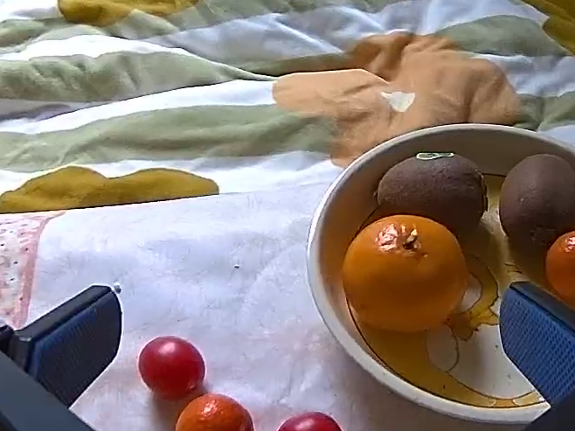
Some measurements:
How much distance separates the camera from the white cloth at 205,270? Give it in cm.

~37 cm

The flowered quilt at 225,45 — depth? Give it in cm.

~85 cm

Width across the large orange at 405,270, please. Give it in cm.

~6 cm

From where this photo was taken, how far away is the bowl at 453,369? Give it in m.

~0.31 m

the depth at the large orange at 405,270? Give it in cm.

~30 cm

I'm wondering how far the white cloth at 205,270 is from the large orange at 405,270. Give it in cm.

~13 cm

